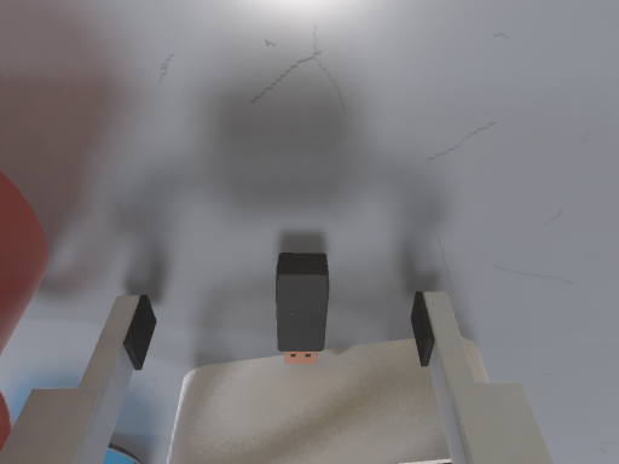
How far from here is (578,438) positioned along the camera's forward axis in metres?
0.232

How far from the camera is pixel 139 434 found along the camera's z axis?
220mm

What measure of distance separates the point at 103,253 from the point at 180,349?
2.13 inches

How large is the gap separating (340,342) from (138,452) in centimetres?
14.0

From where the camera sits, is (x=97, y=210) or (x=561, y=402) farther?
(x=561, y=402)

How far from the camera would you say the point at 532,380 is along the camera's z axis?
0.191 metres

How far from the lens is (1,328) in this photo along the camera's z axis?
0.372 ft

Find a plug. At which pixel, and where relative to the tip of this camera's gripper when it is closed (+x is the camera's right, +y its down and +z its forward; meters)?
(301,305), offset (0.006, -0.002, -0.011)

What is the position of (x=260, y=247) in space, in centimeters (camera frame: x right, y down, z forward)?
(-1.5, 0.5, 13.5)

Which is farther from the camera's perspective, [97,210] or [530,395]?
[530,395]

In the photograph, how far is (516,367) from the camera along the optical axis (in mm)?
185

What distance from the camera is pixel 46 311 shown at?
154 mm

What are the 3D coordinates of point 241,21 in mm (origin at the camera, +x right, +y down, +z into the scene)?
(-14, -43, 92)

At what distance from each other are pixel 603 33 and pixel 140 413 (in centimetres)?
21.7

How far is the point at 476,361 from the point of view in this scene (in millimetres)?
163

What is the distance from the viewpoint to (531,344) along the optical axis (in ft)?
0.569
